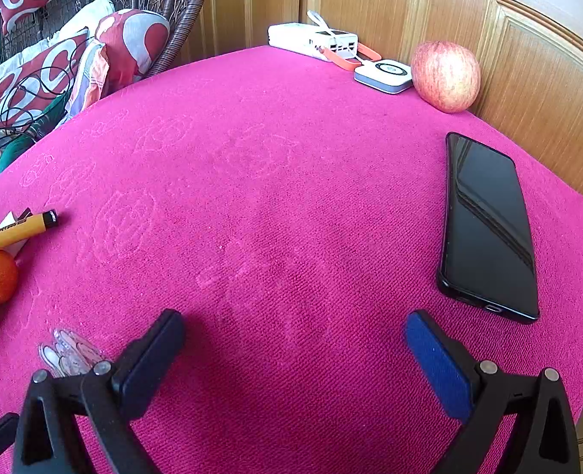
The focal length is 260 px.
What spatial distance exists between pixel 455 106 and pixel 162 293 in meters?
0.32

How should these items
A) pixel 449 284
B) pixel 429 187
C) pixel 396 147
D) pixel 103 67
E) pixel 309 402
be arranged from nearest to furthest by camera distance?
1. pixel 309 402
2. pixel 449 284
3. pixel 429 187
4. pixel 396 147
5. pixel 103 67

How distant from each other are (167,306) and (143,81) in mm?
360

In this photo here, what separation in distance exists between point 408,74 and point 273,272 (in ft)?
0.99

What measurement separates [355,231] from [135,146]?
0.20 m

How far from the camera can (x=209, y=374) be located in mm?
97

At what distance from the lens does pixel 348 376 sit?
9.7 centimetres

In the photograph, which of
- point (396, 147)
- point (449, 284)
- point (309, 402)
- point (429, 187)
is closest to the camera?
point (309, 402)

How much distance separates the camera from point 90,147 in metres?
0.20

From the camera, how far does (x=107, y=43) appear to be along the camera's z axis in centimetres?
22.8

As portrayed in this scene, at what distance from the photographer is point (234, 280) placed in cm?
12.5

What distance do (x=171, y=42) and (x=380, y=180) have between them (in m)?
0.39

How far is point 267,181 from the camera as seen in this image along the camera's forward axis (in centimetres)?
16.7

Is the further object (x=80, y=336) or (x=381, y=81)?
(x=381, y=81)

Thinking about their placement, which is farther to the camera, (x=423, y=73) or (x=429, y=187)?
(x=423, y=73)

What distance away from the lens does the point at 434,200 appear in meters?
0.16

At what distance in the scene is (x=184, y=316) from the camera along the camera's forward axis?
0.11 m

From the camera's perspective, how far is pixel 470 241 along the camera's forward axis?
0.13m

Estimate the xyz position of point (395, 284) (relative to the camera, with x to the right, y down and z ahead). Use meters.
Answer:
(0.052, 0.024, 0.122)

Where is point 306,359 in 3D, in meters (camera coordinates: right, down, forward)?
(0.006, 0.051, 0.102)

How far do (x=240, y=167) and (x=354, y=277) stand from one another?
0.11 metres

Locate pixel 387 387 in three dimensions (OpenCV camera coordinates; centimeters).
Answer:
(4.0, 6.3, 9.3)
